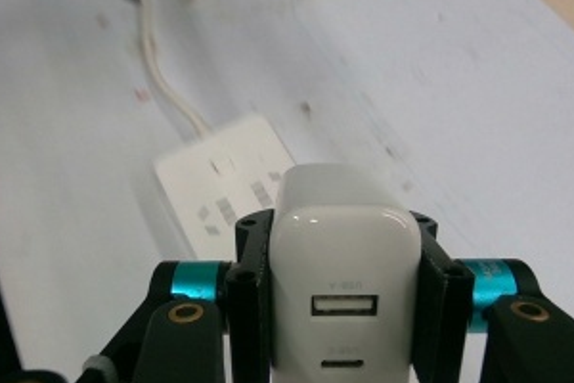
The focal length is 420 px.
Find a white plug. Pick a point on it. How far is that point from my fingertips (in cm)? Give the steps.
Where the fingertips would meet: at (320, 251), depth ≈ 11.2 cm
White plug: at (343, 236), depth ≈ 8.0 cm
Ahead = object depth - fingertip depth = 8.0 - 11.2 = -3.2 cm
Right of the fingertips ≈ 0.2 cm
Down from the fingertips ≈ -0.5 cm
Straight-line distance = sqrt(ahead^2 + right^2 + down^2) = sqrt((-3.2)^2 + 0.2^2 + (-0.5)^2) = 3.2 cm
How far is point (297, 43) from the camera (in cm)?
39.1
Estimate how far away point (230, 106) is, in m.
0.37
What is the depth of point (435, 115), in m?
0.34
